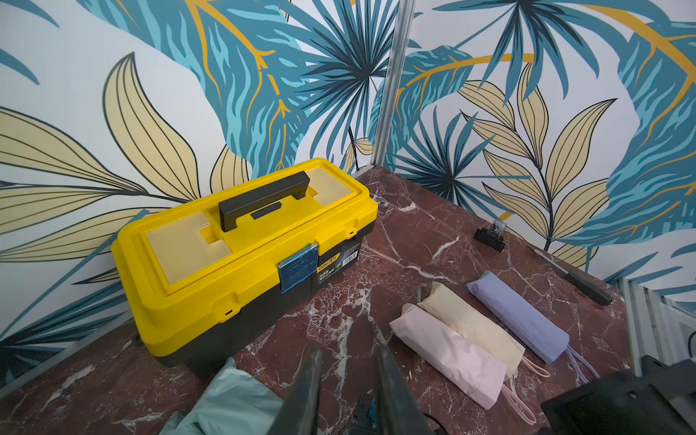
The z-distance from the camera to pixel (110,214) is 35 cm.
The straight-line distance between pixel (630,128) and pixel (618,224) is 21 cm.
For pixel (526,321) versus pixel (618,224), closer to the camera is pixel (526,321).
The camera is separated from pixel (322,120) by 62 cm.
